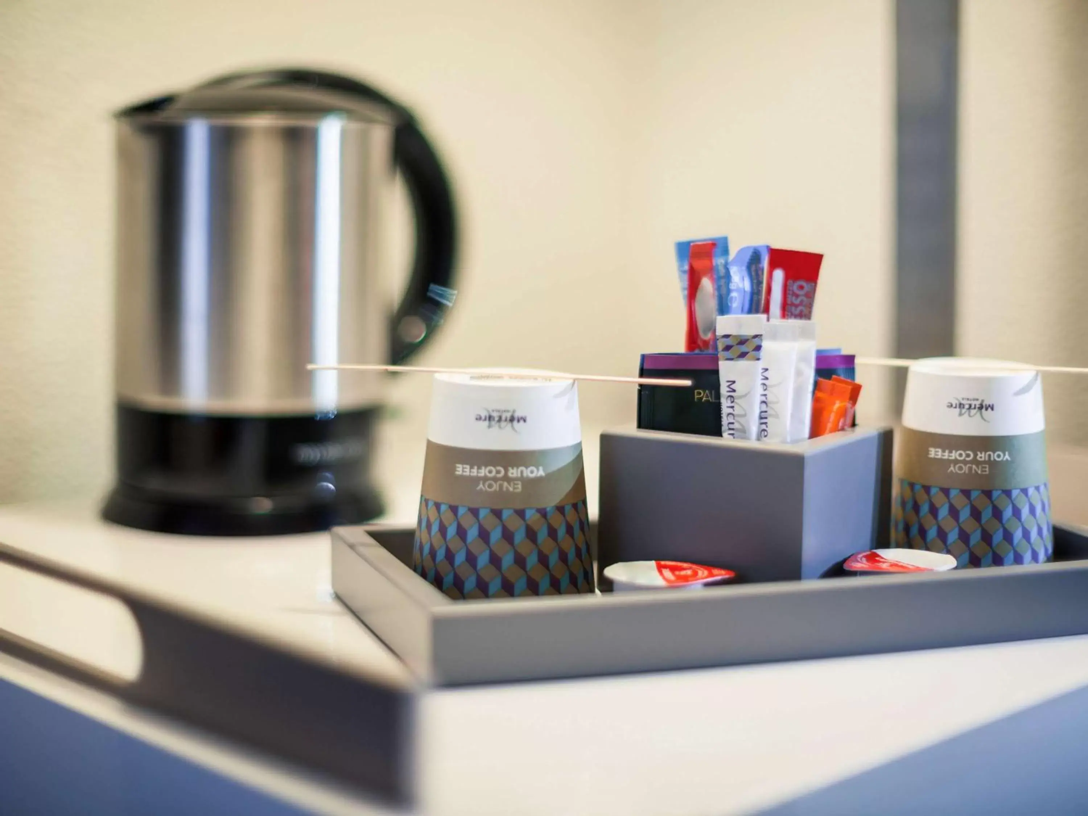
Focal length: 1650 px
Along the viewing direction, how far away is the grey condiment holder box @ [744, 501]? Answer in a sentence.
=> The grey condiment holder box @ [744, 501] lies at roughly 66.8 centimeters from the camera.
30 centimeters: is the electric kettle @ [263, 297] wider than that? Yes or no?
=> no
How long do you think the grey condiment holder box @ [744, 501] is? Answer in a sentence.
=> The estimate for the length of the grey condiment holder box @ [744, 501] is 11.9 centimeters.
